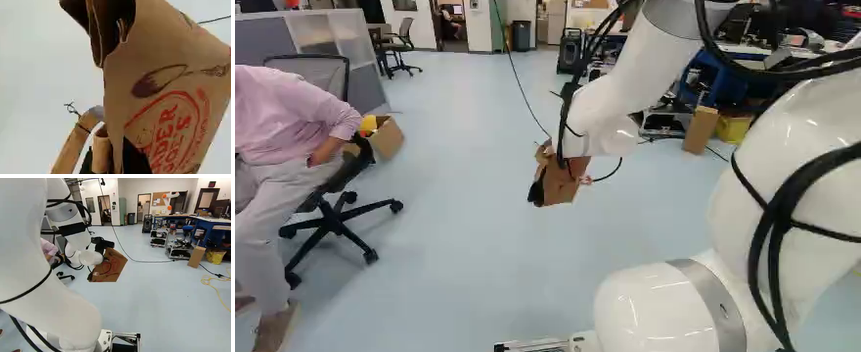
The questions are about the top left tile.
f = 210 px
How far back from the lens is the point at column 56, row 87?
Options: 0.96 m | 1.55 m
1.55 m
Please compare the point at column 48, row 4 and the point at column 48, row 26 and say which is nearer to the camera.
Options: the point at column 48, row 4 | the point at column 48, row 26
the point at column 48, row 26
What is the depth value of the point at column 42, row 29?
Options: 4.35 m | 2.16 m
2.16 m
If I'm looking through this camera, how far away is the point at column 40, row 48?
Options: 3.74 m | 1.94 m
1.94 m
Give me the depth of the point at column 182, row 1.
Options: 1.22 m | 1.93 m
1.93 m
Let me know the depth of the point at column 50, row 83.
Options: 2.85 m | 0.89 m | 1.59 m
1.59 m
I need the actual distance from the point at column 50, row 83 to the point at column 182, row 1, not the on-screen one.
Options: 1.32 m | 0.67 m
1.32 m
